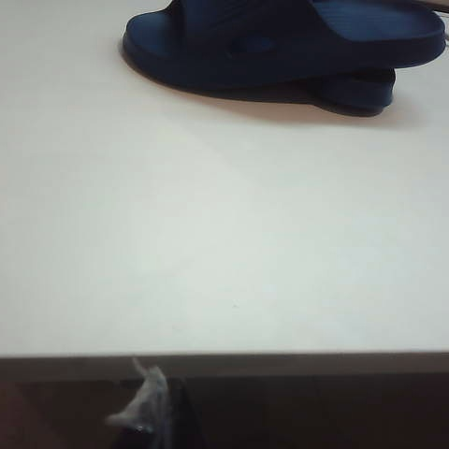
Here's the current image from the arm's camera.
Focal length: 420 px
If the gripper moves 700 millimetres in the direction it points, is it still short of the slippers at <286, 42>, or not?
No

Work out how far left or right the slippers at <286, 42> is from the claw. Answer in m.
Close to 0.067 metres right.

